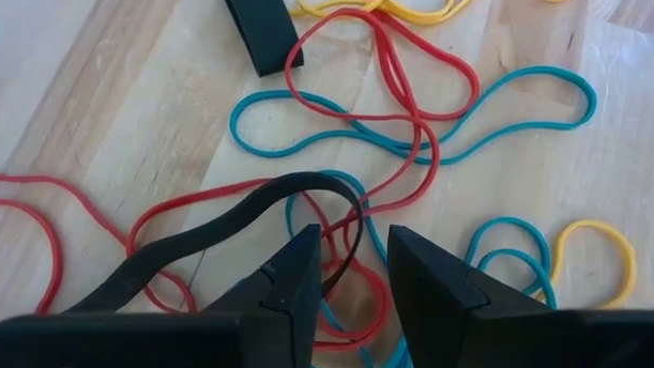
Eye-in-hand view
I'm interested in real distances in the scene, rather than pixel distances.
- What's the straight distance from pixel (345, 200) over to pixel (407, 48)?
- ~73 mm
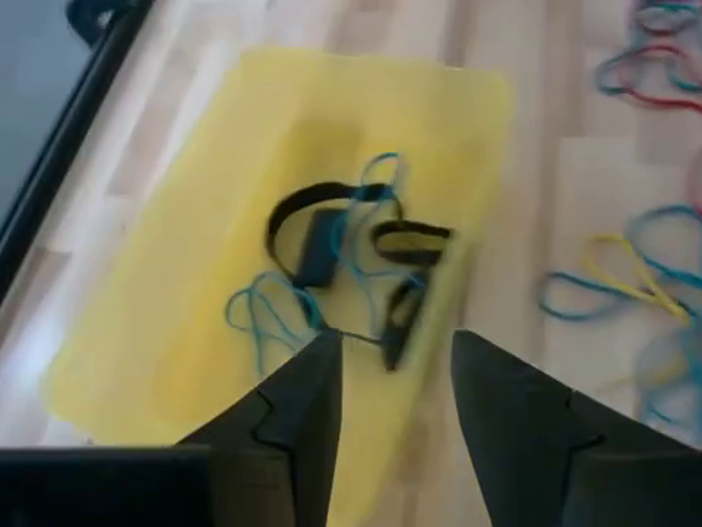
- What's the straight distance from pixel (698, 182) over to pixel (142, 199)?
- ~384 mm
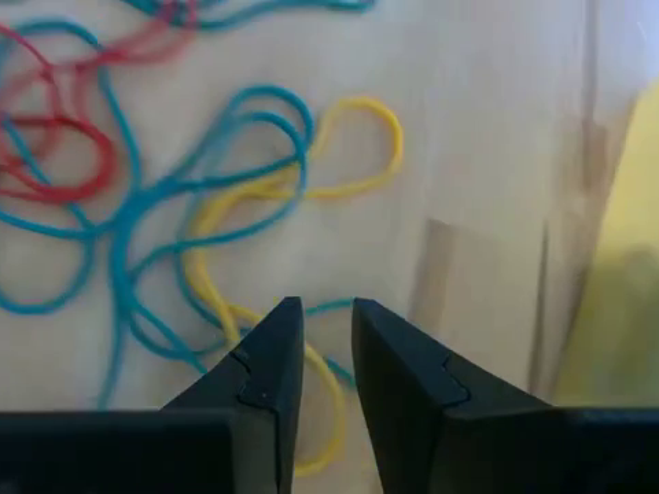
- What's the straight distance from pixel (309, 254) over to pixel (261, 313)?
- ~23 mm
